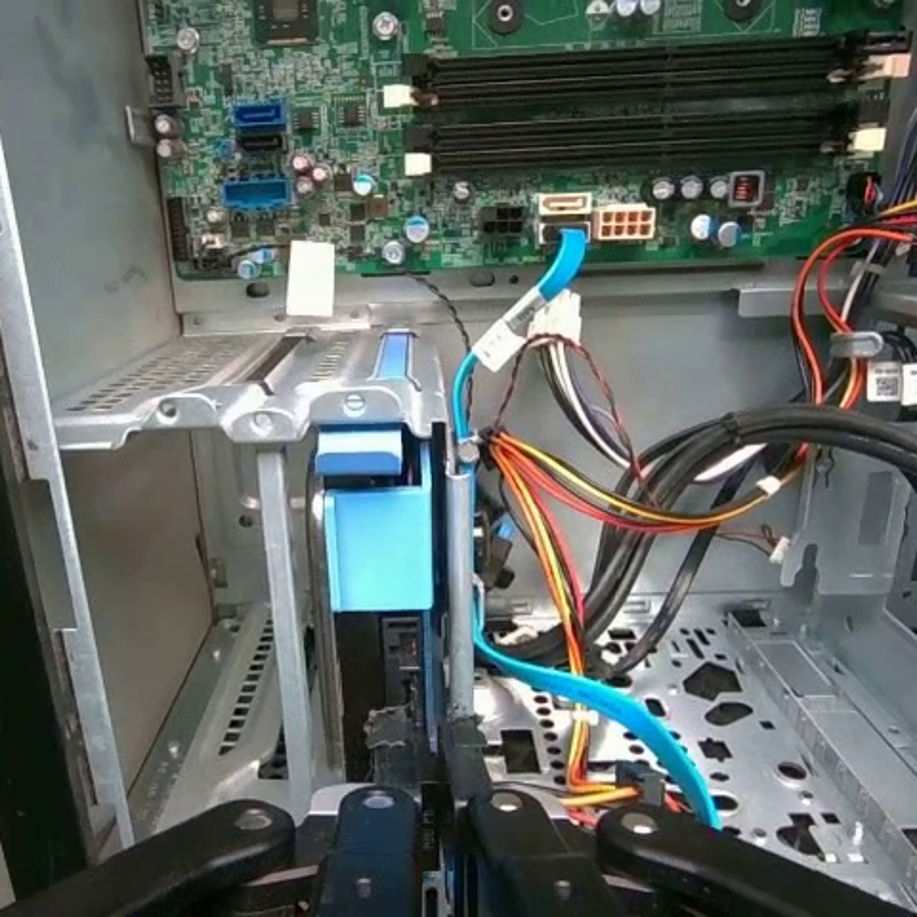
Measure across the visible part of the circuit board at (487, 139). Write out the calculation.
Physical span ≈ 23.0 cm
Endpoints: (161, 139), (847, 139)
Span in the image = 847 - 161 = 686 px
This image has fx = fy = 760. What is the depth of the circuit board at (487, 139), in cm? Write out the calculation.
Distance = focal length × physical span / span in the image = 760 × 23.0 / 686 = 25.5 cm
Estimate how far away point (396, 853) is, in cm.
9.7
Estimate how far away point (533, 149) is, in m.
0.255
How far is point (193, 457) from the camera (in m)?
0.316
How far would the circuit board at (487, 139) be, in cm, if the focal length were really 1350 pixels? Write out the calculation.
Distance = focal length × physical span / span in the image = 1350 × 23.0 / 686 = 45.3 cm
